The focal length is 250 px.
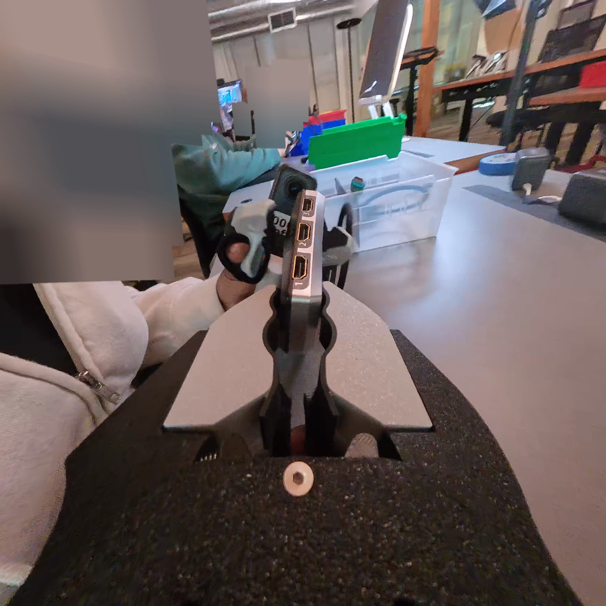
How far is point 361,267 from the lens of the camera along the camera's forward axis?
400 millimetres

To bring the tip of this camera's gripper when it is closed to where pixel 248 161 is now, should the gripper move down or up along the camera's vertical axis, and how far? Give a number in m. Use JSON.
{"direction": "up", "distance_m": 0.469}

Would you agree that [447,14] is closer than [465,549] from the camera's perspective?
No

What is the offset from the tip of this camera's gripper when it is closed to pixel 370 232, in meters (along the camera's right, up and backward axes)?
(0.111, 0.106, -0.269)

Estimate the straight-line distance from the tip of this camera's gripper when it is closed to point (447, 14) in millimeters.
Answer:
6772

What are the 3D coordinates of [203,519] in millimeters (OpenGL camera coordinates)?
(-17, -38, -45)

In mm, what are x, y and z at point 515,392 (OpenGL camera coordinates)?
(171, -72, -205)

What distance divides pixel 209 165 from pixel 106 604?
3.084 ft

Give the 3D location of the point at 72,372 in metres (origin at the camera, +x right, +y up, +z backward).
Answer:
(-0.161, -0.048, -0.177)

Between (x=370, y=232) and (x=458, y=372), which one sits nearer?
(x=458, y=372)

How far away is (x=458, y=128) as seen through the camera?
454.9 cm

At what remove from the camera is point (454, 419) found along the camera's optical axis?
6.6 centimetres

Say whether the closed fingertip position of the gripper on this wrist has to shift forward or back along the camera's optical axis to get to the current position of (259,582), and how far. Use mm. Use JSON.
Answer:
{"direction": "back", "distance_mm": 106}

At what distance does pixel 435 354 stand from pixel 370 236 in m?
0.235

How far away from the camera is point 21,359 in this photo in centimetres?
14.2

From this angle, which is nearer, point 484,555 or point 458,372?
point 484,555

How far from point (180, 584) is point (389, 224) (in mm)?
434

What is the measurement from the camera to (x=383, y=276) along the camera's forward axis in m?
0.367

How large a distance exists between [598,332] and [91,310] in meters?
0.433

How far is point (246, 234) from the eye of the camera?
183 millimetres

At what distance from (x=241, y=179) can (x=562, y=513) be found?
97.8 cm

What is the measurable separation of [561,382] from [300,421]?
21.4cm

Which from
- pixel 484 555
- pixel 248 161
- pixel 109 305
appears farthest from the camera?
pixel 248 161

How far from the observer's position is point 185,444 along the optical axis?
5.9 centimetres

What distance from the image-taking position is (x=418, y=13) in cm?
468.1

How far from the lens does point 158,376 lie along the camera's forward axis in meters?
0.076

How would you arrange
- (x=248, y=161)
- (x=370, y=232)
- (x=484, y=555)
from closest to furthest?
(x=484, y=555), (x=370, y=232), (x=248, y=161)
